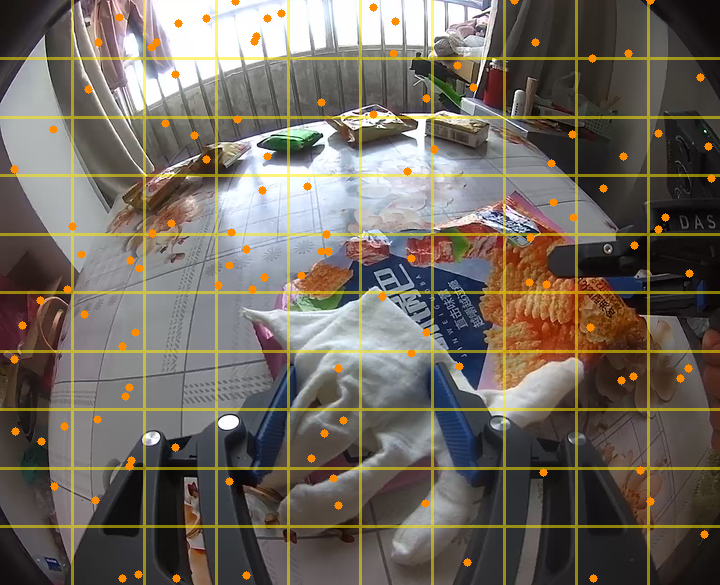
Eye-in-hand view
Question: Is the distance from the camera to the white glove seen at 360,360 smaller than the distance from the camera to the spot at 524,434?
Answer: no

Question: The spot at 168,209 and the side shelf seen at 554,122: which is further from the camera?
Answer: the side shelf seen at 554,122

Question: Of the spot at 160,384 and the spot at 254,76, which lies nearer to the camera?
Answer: the spot at 160,384

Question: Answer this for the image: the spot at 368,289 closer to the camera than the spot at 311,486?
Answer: no

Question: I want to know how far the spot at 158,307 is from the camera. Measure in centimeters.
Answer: around 17.1 centimeters

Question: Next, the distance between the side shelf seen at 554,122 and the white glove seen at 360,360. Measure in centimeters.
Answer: around 102.6 centimeters

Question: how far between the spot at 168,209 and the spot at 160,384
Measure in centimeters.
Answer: around 22.8 centimeters

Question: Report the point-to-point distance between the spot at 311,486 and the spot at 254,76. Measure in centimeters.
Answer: around 194.1 centimeters

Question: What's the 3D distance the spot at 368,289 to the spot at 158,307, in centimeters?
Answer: around 15.9 centimeters

